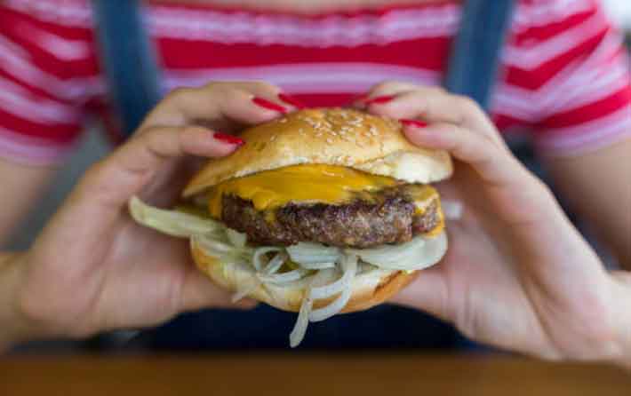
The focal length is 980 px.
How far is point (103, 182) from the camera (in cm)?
41.4
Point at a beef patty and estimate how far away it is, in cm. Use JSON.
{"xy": [333, 221], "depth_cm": 40.6}
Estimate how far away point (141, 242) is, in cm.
45.7
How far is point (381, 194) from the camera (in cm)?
41.8
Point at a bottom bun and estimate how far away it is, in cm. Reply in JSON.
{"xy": [296, 291], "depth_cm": 41.1}
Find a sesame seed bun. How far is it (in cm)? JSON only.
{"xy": [327, 148], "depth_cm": 40.8}
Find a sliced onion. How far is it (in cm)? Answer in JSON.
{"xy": [406, 253], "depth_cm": 41.3}
